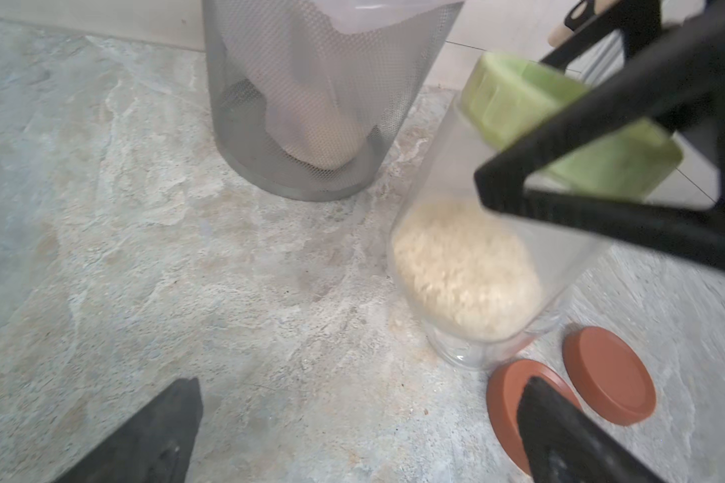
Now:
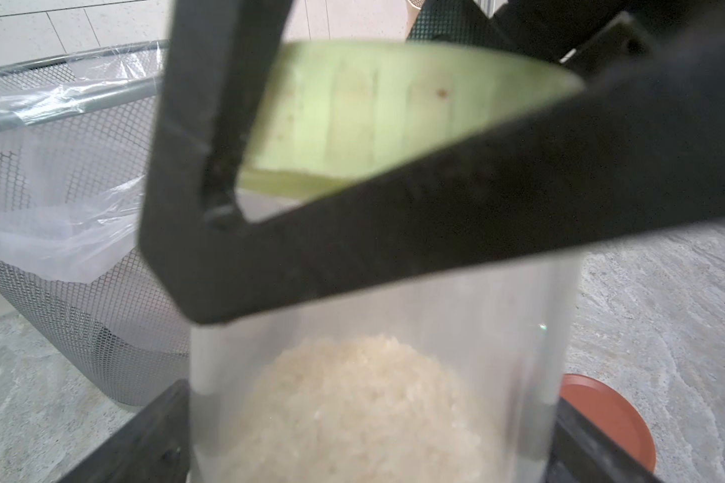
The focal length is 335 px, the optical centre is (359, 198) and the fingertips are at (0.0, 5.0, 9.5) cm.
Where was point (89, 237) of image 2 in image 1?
out of view
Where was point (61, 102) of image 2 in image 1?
out of view
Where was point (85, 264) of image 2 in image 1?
[350, 13]
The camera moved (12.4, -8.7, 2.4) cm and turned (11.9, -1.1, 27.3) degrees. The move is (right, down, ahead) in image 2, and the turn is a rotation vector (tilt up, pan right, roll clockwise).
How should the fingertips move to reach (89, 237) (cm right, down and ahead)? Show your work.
Match in image 1: out of view, so can't triangulate
Depth: about 20.4 cm
Right of the camera: about -16.4 cm
Down from the camera: about 2.2 cm
From the fingertips = (right, down, depth) - fingertips = (-16.4, 2.2, 20.4) - (0.0, 5.0, 9.5) = (-16.4, -2.8, 10.9) cm
Is that point where the fingertips would close? no
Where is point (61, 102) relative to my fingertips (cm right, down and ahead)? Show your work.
Match in image 1: out of view, so can't triangulate
Depth: about 17.6 cm
Right of the camera: about -15.6 cm
Down from the camera: about -4.8 cm
From the fingertips = (right, down, depth) - fingertips = (-15.6, -4.8, 17.6) - (0.0, 5.0, 9.5) = (-15.6, -9.8, 8.1) cm
Is that point where the fingertips would close? no
